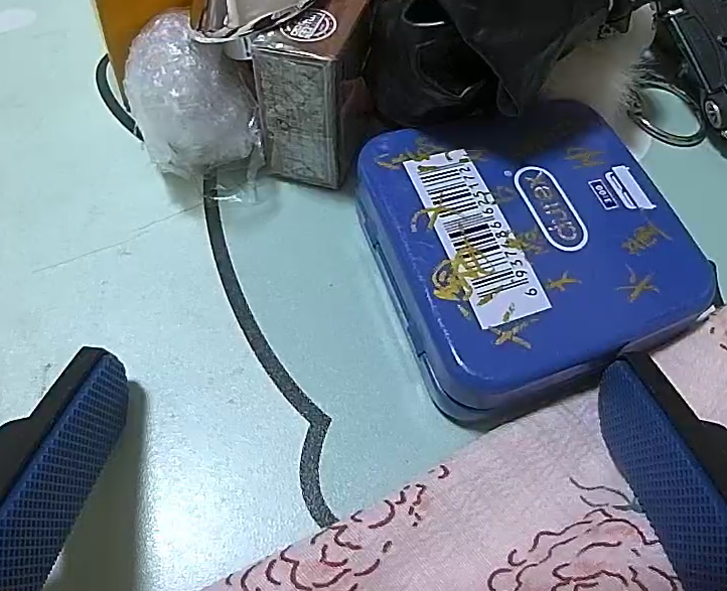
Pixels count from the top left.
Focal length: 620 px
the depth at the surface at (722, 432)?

8.1 cm

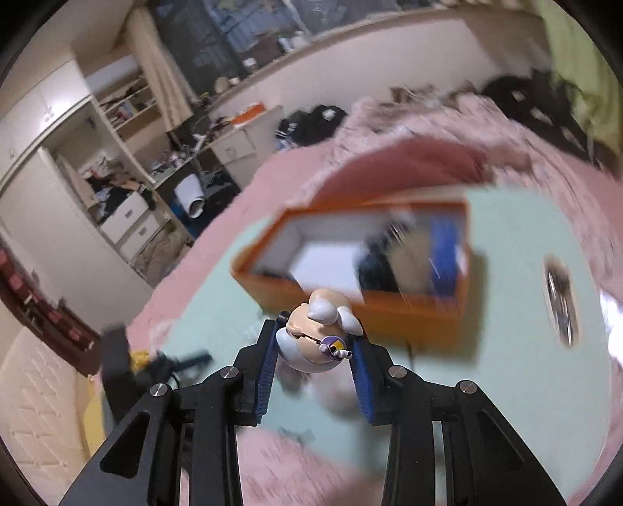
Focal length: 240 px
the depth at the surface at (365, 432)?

15.0 cm

